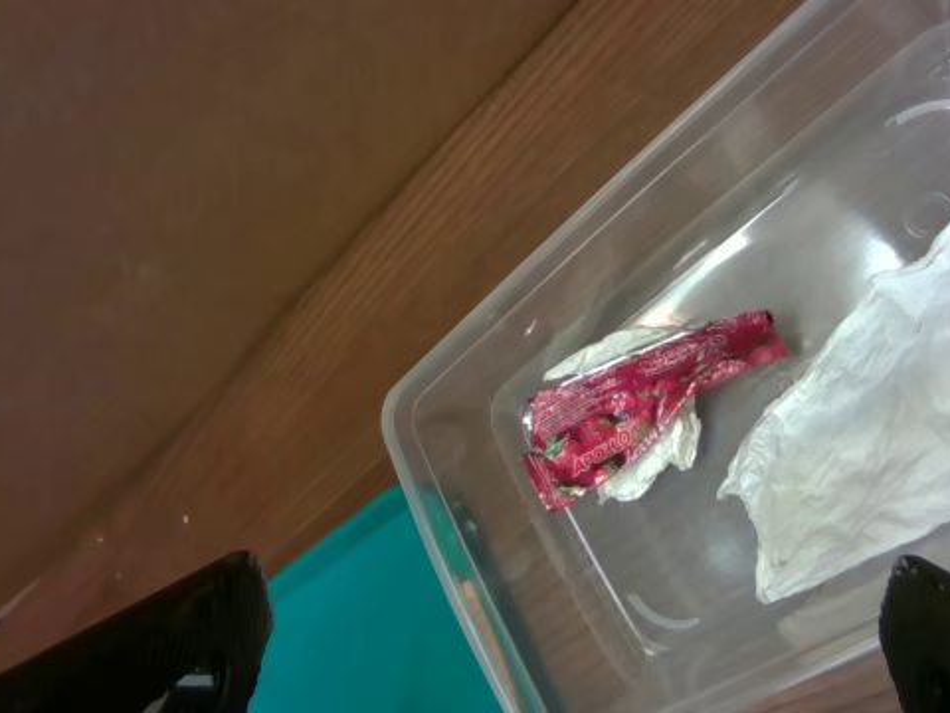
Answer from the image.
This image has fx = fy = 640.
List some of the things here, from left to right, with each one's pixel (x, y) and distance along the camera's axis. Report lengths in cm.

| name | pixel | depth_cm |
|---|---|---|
| teal object | [365, 620] | 45.4 |
| red candy wrapper | [582, 430] | 31.5 |
| crumpled white tissue | [677, 446] | 31.4 |

